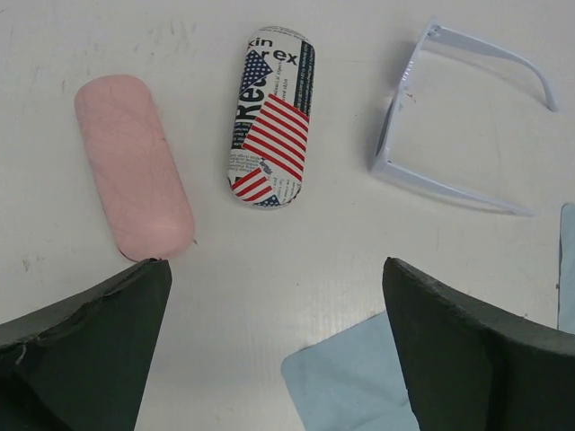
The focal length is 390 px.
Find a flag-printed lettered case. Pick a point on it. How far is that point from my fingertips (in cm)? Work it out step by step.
Where the fingertips would meet: at (273, 267), depth ≈ 14.9 cm
Flag-printed lettered case: at (272, 115), depth ≈ 31.5 cm
Forward = object depth - fingertip depth = 31.5 - 14.9 = 16.6 cm
Right of the fingertips ≈ -0.3 cm
Down from the fingertips ≈ -10.2 cm
Distance = sqrt(forward^2 + right^2 + down^2) = sqrt(16.6^2 + (-0.3)^2 + (-10.2)^2) = 19.5 cm
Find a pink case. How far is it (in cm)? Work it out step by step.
Position in the image: (132, 166)
Edges: (94, 182), (171, 155)
Apparent span = sqrt((171 - 94)^2 + (182 - 155)^2) = 82 px
Real span ≈ 6.4 cm
Depth = focal length * real span / apparent span = 390 * 6.4 / 82 = 30.4 cm
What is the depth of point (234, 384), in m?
0.300
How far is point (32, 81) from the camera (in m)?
0.361
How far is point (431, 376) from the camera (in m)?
0.102
